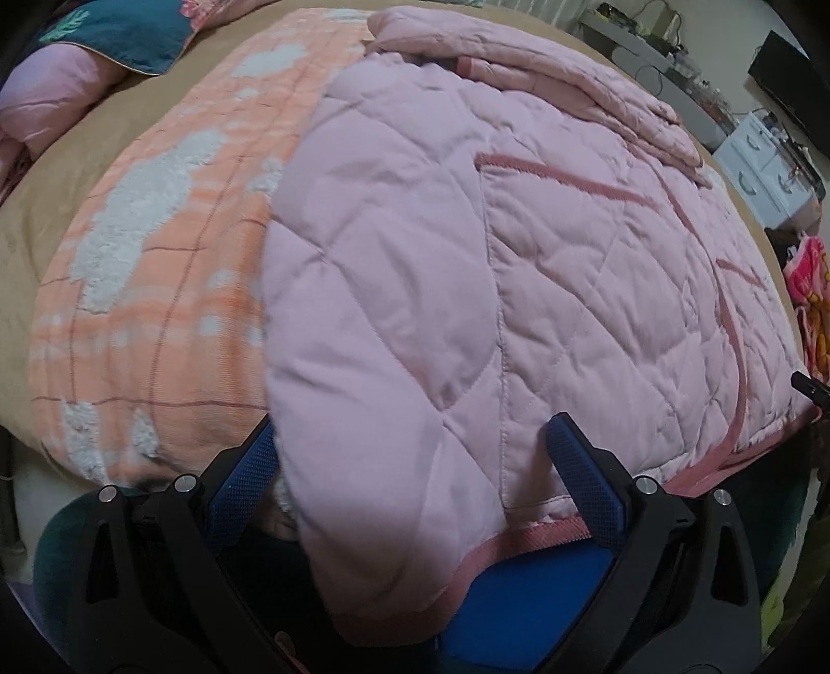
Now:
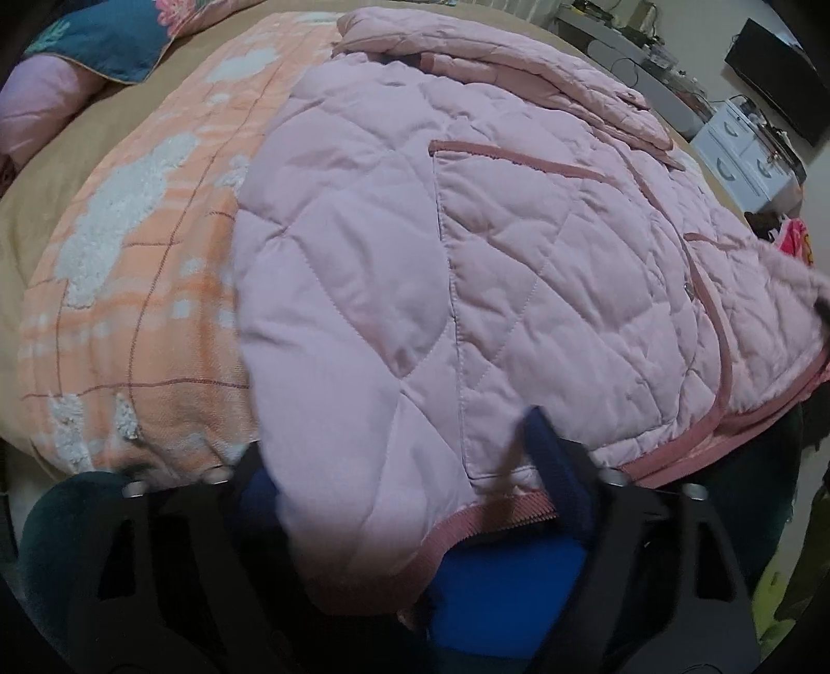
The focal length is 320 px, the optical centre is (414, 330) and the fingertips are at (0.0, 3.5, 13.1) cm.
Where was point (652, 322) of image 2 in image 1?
[685, 353]
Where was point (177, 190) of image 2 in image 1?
[202, 190]
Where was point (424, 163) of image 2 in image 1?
[470, 179]
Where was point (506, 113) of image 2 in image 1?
[547, 126]
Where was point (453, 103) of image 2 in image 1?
[494, 113]
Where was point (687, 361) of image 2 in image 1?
[711, 390]
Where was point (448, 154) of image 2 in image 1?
[495, 170]
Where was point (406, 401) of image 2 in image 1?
[447, 434]
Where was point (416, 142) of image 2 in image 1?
[461, 154]
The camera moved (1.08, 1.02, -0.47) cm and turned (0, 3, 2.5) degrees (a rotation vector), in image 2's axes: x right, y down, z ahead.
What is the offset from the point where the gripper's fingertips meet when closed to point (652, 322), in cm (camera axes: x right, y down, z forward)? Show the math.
Match in image 1: (685, 353)
Lens distortion: too large to triangulate
Depth: about 13.7 cm
Right of the camera: about 12.8 cm
Down from the camera: about -0.4 cm
Offset = (right, down, depth) - fingertips = (12.8, -0.4, 13.7) - (0.0, 3.5, 13.1) = (12.8, -3.9, 0.6) cm
Between the fingers? no
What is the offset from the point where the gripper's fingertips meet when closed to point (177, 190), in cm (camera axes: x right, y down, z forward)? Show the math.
Match in image 1: (202, 190)
Lens distortion: too large to triangulate
Depth: about 13.7 cm
Right of the camera: about -14.1 cm
Down from the camera: about -8.3 cm
Offset = (right, down, depth) - fingertips = (-14.1, -8.3, 13.7) - (0.0, 3.5, 13.1) = (-14.1, -11.8, 0.6) cm
Between the fingers? no
